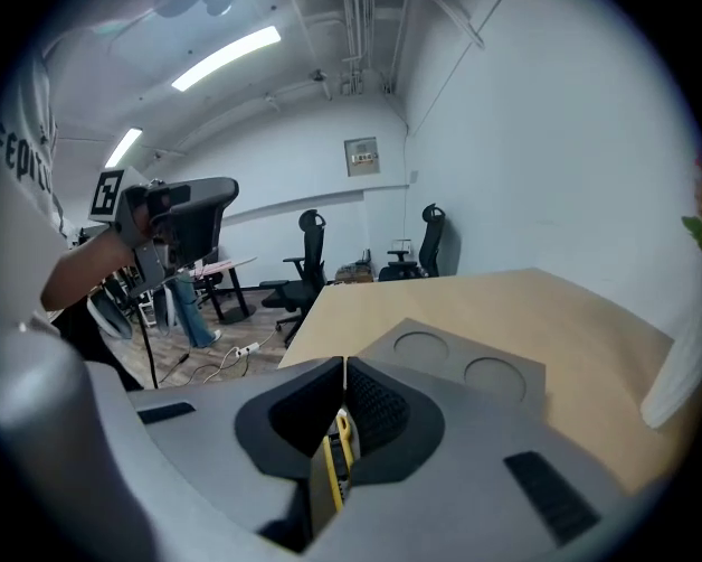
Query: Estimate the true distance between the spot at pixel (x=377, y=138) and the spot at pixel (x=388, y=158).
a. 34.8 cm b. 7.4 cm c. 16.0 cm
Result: a.
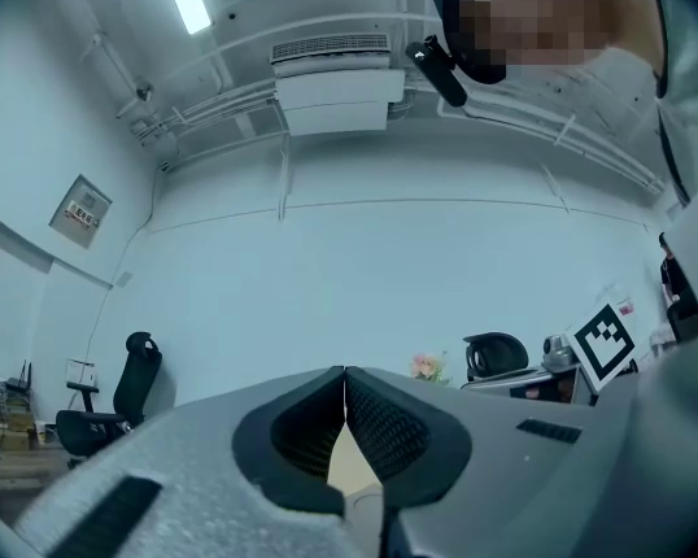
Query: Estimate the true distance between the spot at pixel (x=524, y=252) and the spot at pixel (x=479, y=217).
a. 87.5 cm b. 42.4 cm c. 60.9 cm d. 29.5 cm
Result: b.
